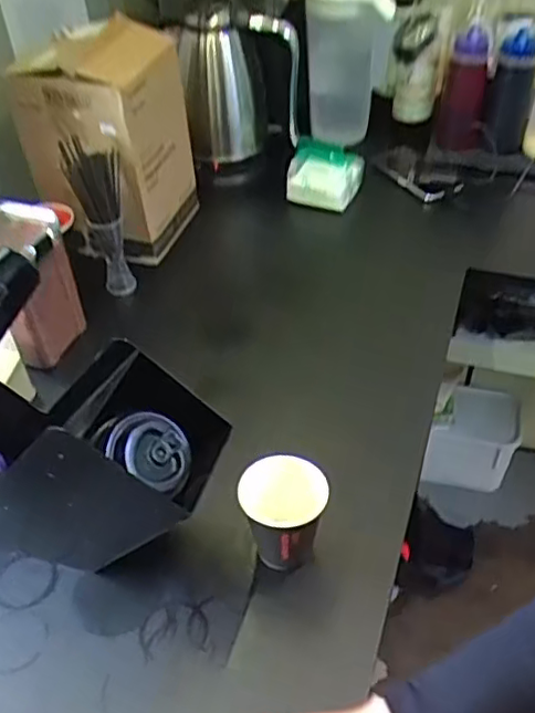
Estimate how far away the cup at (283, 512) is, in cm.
62.5
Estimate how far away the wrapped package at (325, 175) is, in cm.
100.5
